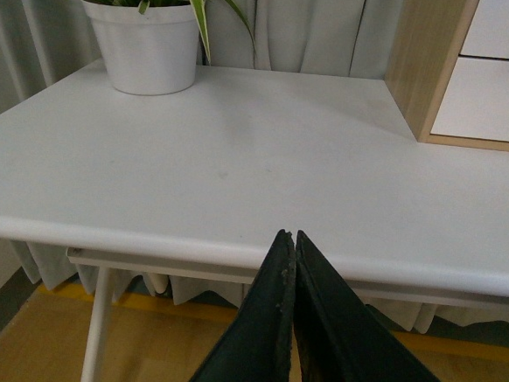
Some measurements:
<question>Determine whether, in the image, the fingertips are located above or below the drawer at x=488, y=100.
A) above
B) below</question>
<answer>B)</answer>
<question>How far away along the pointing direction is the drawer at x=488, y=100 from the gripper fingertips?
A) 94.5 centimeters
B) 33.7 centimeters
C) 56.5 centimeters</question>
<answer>B)</answer>
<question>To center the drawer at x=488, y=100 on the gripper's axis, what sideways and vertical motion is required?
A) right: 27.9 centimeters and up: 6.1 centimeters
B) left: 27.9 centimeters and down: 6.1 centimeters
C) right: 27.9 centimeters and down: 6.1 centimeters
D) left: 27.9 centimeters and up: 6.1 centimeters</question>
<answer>C)</answer>
